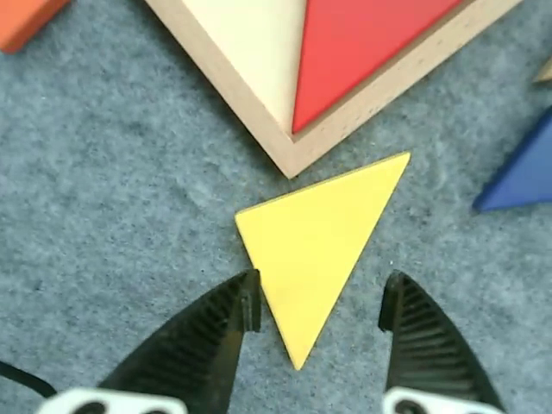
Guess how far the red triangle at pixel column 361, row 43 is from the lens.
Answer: 0.131m
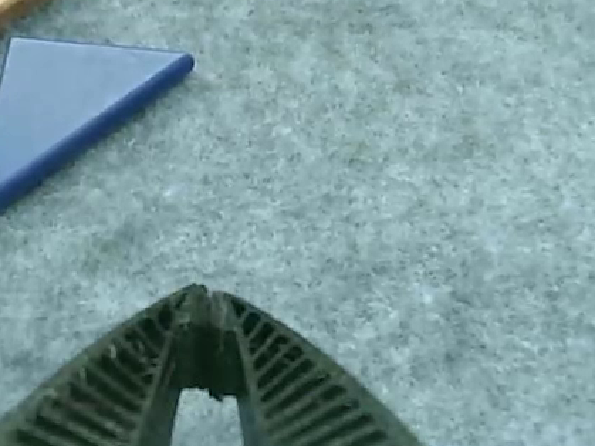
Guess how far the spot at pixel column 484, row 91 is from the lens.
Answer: 0.178m
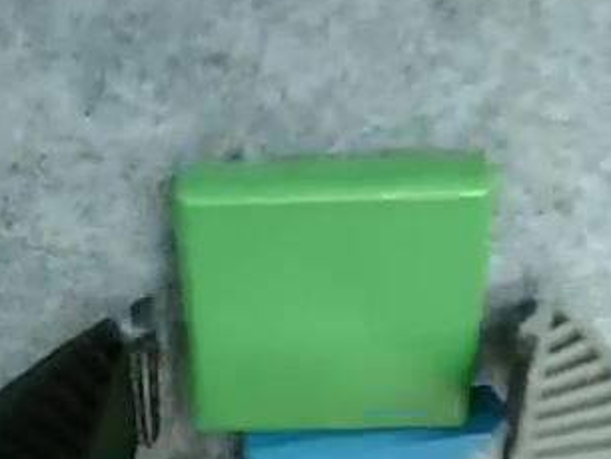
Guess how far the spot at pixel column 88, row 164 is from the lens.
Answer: 0.104m
